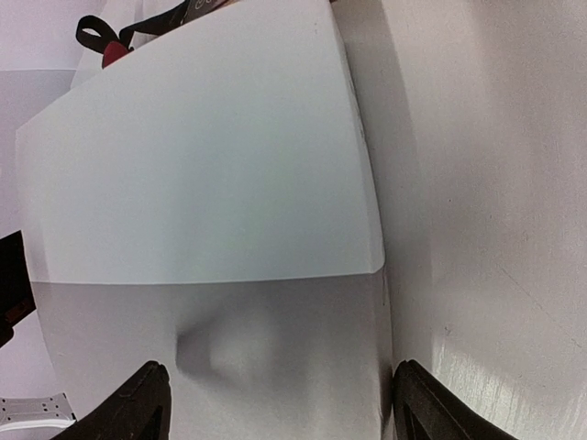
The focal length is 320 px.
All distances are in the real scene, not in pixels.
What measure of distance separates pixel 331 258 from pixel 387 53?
0.080 metres

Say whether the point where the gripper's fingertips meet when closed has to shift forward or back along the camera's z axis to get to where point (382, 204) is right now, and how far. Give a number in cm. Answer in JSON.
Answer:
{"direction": "forward", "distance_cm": 2.2}

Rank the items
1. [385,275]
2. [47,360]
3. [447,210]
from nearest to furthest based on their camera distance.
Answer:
[447,210] → [385,275] → [47,360]

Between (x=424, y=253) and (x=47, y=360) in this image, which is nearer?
(x=424, y=253)

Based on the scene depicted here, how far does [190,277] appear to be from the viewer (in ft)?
0.305

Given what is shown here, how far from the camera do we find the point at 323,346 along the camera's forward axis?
82mm

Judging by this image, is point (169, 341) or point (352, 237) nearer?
point (352, 237)

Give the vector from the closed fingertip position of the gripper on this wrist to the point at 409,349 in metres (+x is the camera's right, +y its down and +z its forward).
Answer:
(0.047, 0.001, 0.020)

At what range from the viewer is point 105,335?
11.1 centimetres

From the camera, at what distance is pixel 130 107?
0.095 meters

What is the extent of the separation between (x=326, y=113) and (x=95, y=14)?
0.654 meters

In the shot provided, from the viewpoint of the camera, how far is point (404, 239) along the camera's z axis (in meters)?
0.111

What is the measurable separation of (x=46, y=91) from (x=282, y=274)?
0.888 metres

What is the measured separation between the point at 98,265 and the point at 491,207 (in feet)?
0.465

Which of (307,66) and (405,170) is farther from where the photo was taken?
(405,170)

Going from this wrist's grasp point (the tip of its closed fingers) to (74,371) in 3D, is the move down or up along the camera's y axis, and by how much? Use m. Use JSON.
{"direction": "down", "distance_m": 0.026}

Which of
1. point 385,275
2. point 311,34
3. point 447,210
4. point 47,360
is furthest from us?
point 47,360

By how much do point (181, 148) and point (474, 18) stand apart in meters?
0.105

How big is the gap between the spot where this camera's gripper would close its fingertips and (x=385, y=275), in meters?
0.053

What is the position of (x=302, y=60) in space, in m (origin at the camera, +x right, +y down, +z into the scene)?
(0.004, -0.043, 0.077)

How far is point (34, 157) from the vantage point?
120mm

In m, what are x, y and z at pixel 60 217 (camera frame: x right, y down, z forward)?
(-0.098, -0.001, 0.114)

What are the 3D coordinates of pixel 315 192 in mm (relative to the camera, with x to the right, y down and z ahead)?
(7, -7, 79)

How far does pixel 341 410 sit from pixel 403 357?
0.047 metres

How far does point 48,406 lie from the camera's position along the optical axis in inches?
16.26

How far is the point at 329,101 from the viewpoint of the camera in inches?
2.99

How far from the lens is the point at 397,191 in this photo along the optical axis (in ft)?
0.363
